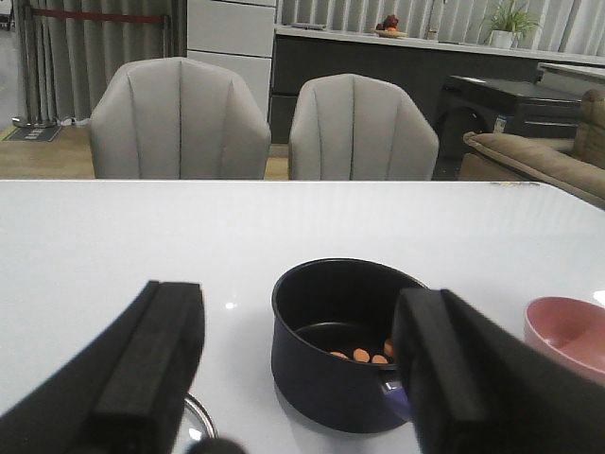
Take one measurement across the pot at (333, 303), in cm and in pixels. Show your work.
True size ≈ 16.9 cm
Edges: (332, 428), (351, 260)
Size in pixels = sqrt((351 - 332)^2 + (428 - 260)^2) = 169 px
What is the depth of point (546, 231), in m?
0.874
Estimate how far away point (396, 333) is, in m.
0.110
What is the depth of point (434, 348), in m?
0.092
